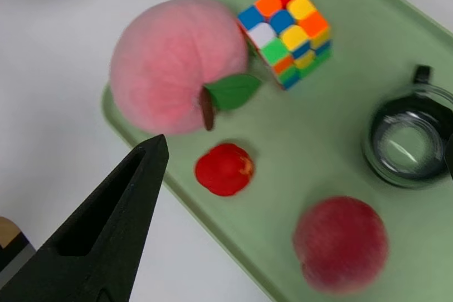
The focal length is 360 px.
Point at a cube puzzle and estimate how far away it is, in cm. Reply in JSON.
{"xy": [285, 26], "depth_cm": 28.7}
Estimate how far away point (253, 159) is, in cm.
33.1
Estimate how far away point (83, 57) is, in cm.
38.3
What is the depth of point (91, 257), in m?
0.072
